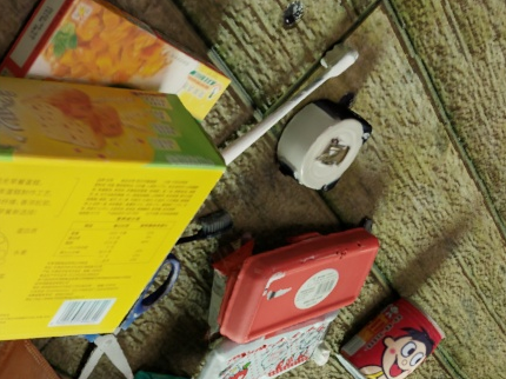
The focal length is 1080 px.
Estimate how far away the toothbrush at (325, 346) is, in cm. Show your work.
Edges: (373, 220), (320, 366)
Physical size across the line of sight ≈ 14.9 cm
Apparent size = √((373 - 320)² + (366 - 220)²) = 155 px
Depth = focal length × physical size / apparent size = 1080 × 14.9 / 155 = 103.8 cm
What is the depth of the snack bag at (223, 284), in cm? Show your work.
Edges: (248, 234), (206, 337)
Physical size across the line of sight ≈ 9.3 cm
Apparent size = √((248 - 206)² + (337 - 234)²) = 111 px
Depth = focal length × physical size / apparent size = 1080 × 9.3 / 111 = 90.5 cm
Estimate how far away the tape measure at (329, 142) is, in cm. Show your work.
Edges: (353, 94), (296, 180)
Physical size across the line of sight ≈ 8.1 cm
Apparent size = √((353 - 296)² + (180 - 94)²) = 103 px
Depth = focal length × physical size / apparent size = 1080 × 8.1 / 103 = 84.9 cm
